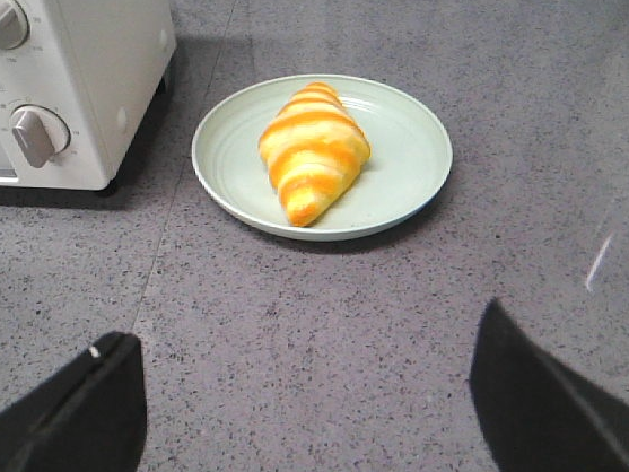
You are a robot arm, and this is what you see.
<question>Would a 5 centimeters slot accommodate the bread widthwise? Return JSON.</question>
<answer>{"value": false}</answer>
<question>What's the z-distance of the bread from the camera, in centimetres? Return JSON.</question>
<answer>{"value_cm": 39.5}</answer>
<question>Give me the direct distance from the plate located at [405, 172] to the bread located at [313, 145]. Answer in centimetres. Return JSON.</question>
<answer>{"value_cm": 8.4}</answer>
